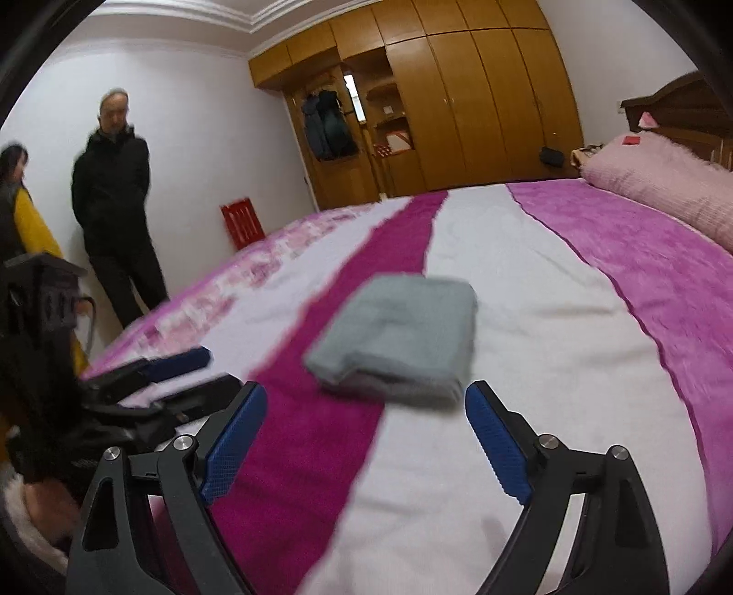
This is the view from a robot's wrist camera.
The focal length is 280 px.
From the camera, how far is the surface at <200, 461>?
Answer: Maybe 0.2 feet.
the camera and the surface at <420, 82> less than 10 feet apart? Return a boolean.
Answer: true
Is it the case that the surface at <282, 83> lies farther from the camera than the surface at <230, 472>? Return a boolean.
Answer: true
The surface at <434, 80> or the surface at <492, 260>: which one is farther away from the camera?
Answer: That would be the surface at <434, 80>.
